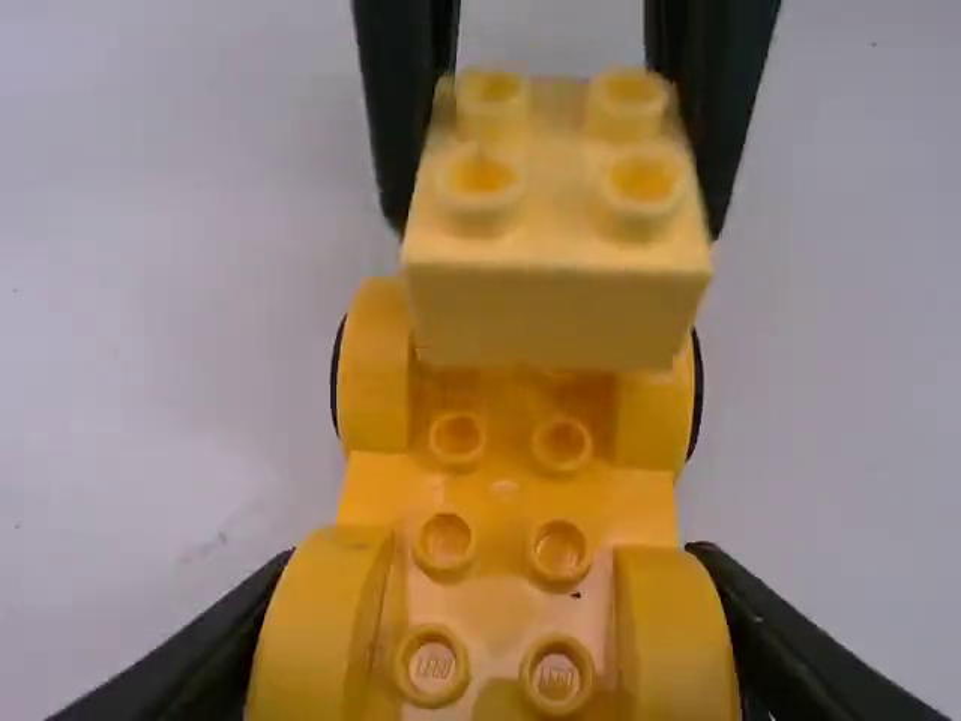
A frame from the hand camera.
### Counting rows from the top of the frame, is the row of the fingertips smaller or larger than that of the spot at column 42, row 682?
smaller

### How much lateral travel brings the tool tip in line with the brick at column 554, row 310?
right by 6 millimeters

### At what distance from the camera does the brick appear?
66 millimeters

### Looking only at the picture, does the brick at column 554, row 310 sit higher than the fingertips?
yes

